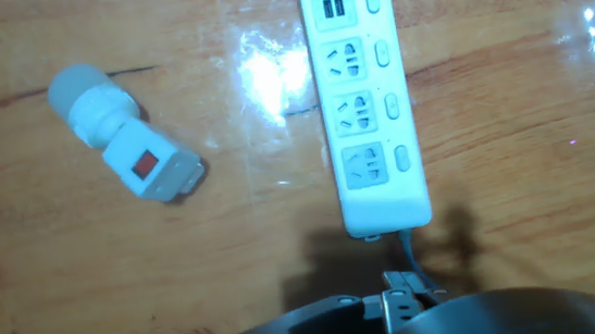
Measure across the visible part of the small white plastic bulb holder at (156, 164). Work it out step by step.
Actual span ~ 12.8 cm
Edge pixels: (56, 77), (187, 193)
Apparent span = sqrt((187 - 56)**2 + (193 - 77)**2) = 175 px
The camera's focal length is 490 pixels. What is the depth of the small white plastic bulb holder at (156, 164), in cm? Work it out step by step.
Distance from the camera = focal length * actual span / apparent span = 490 * 12.8 / 175 = 35.8 cm
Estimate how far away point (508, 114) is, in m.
0.425
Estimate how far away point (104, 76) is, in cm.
37.8
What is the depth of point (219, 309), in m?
0.424
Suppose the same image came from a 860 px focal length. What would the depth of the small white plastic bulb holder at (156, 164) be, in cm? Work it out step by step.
Distance from the camera = focal length * actual span / apparent span = 860 * 12.8 / 175 = 62.9 cm
